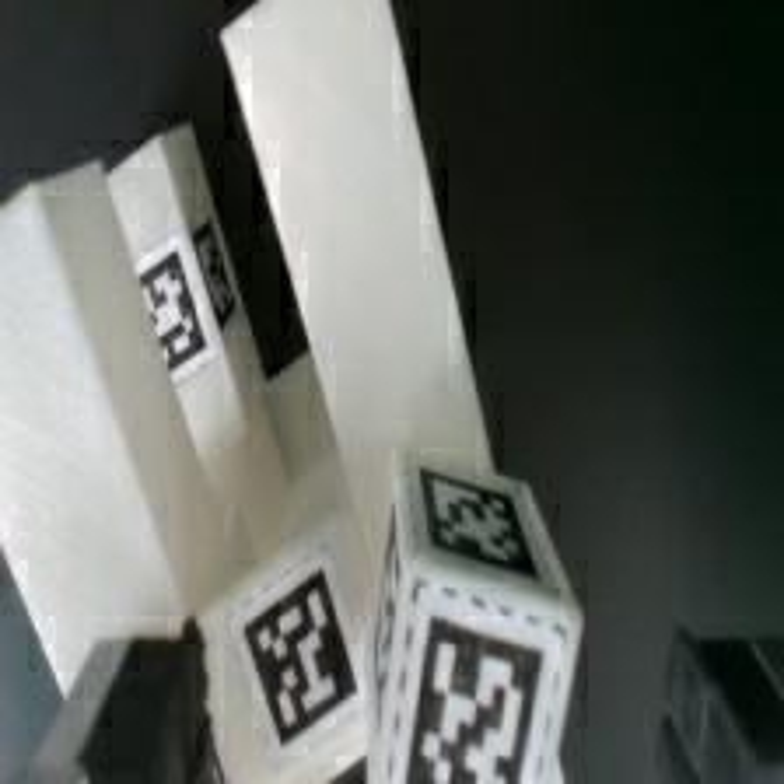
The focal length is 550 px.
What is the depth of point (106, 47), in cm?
19.4
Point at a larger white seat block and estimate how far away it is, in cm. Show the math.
Pixel: (323, 89)
Edges: (298, 289), (442, 248)
Span in pixels = √((442 − 298)² + (289 − 248)²) = 150 px
Physical span ≈ 3.1 cm
Distance from the camera = focal length × physical span / span in pixels = 550 × 3.1 / 150 = 11.4 cm
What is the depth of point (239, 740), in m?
0.137
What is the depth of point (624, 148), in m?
0.214
